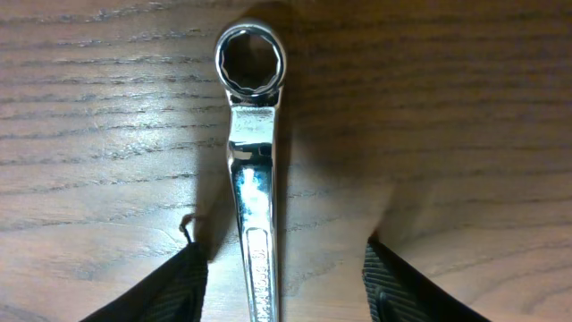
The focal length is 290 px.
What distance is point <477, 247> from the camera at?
Point <477, 247> has a depth from the camera of 9.2 cm.
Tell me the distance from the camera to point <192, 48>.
The depth at point <192, 48> is 6.7 cm.
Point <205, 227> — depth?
The distance from the camera to point <205, 227> is 9.3 cm.
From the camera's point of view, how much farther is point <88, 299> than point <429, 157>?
The camera's distance to point <88, 299> is greater than its distance to point <429, 157> by 3.5 cm.
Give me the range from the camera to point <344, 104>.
From the viewpoint of this photo, point <344, 104> is 7.2 cm away.
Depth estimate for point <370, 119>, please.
Relative to the camera, point <370, 119> sits at a depth of 7.3 cm.
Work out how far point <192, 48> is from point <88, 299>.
Straight-line distance, point <192, 48> to point <88, 299>: 10.8 cm.
